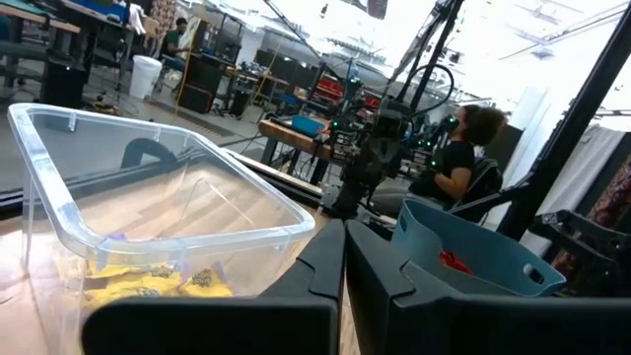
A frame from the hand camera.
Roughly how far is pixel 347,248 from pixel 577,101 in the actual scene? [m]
around 0.8 m
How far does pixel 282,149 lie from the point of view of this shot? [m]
around 2.4 m
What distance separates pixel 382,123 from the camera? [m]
around 0.6 m
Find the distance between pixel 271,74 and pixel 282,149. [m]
around 3.1 m
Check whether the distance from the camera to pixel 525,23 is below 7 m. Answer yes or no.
yes
